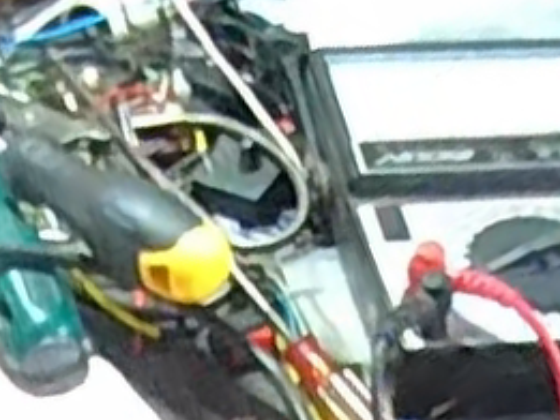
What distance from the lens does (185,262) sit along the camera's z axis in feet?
1.276

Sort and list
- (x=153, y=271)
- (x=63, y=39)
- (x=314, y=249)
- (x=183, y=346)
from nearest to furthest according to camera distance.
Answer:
(x=153, y=271) → (x=183, y=346) → (x=314, y=249) → (x=63, y=39)

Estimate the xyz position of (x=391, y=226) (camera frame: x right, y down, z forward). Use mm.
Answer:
(37, 5, 435)

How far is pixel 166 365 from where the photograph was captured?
430 millimetres

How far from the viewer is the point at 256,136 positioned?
1.681 ft

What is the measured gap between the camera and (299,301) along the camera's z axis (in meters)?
0.442

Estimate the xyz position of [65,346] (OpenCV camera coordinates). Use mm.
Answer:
(-67, 42, 412)

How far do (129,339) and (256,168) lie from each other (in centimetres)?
9.5

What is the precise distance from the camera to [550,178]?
456 millimetres

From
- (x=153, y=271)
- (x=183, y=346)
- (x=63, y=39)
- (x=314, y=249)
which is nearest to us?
(x=153, y=271)

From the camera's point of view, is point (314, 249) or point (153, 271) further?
point (314, 249)

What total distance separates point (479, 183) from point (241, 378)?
107 mm

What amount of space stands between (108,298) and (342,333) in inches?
3.12

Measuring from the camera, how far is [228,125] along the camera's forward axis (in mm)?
518

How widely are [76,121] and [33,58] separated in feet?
0.158

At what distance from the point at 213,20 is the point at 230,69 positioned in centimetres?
3.6

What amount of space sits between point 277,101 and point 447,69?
2.85 inches

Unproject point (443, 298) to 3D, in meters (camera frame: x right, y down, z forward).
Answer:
(0.048, 0.026, 0.385)

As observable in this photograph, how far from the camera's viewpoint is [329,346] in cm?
42.4

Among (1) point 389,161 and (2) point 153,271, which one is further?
(1) point 389,161

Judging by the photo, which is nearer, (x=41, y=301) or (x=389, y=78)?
(x=41, y=301)

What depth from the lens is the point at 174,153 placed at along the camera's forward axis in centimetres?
51.1

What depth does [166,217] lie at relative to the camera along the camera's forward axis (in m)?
0.401
